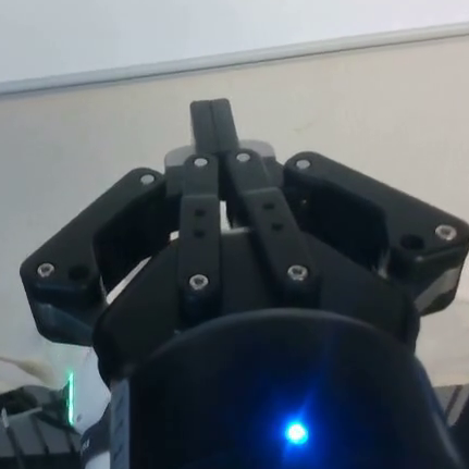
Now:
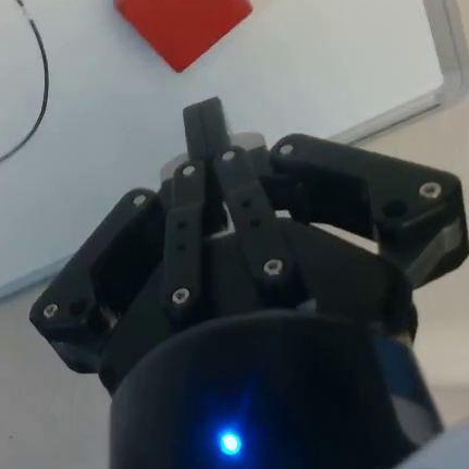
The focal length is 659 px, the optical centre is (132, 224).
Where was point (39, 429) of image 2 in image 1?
[27, 231]
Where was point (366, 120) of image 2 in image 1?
[446, 20]
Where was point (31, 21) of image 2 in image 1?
out of view
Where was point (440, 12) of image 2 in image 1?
out of view
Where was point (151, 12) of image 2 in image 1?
out of view
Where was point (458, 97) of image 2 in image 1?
out of view
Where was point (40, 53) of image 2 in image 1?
out of view
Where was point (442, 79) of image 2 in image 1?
out of view
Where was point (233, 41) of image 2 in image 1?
out of view
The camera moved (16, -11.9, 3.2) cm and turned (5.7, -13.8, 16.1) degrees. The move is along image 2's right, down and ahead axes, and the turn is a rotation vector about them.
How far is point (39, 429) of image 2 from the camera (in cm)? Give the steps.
Match in image 1: (27, 231)
Lens distortion: small
With the camera's turn undone = (27, 231) rotated by (-5.7, 13.8, -16.1) degrees = (200, 303)
Shift in x = 200 − 39 = 161 px
Pixels from centre = 200 − 132 = 68 px
Depth = (focal length × move right − pixels from centre × move ahead) ÷ shift = (659 × 16 − 68 × 3.2) ÷ 161 = (10544 − 217.6) ÷ 161 = 10326.4 ÷ 161 = 64.1 cm
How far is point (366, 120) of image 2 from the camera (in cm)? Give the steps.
Match in image 1: (446, 20)
Lens distortion: small
With the camera's turn undone = (446, 20) rotated by (-5.7, 13.8, -16.1) degrees = (579, -45)
Shift in x = 579 − 366 = 213 px
Pixels from centre = 579 − 132 = 447 px
Depth = (focal length × move right − pixels from centre × move ahead) ÷ shift = (659 × 16 − 447 × 3.2) ÷ 213 = (10544 − 1430.4) ÷ 213 = 9113.6 ÷ 213 = 42.8 cm
